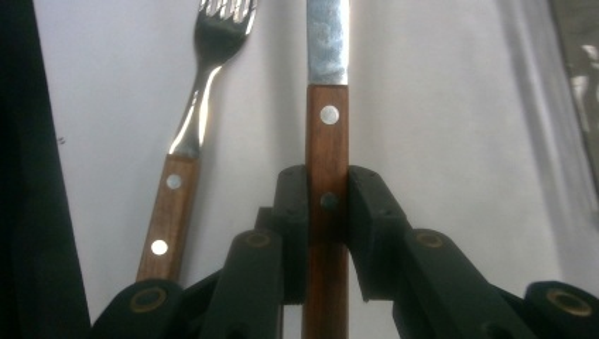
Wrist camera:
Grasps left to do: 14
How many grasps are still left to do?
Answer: 14 grasps
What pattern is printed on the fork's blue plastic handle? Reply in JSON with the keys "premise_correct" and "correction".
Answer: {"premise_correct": false, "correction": "The fork's handle is not blue plastic; it is brown and looks like wood, with shiny metal rivets."}
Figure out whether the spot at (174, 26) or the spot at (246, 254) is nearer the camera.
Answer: the spot at (246, 254)
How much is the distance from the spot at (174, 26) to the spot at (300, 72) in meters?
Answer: 0.060 m
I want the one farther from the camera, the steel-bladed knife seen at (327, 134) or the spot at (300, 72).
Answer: the spot at (300, 72)
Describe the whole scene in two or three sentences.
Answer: A dark two-fingered gripper is closed around the brown wooden handle of a piece of metal cutlery, held upright in the middle of the view. To its left, a fork with a riveted wooden handle lies on a pale, whitish surface. Dark areas show along the left edge and in the upper right corner.
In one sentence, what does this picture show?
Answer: It shows a dark robotic gripper grasping a wooden-handled metal utensil beside a fork on a pale surface.
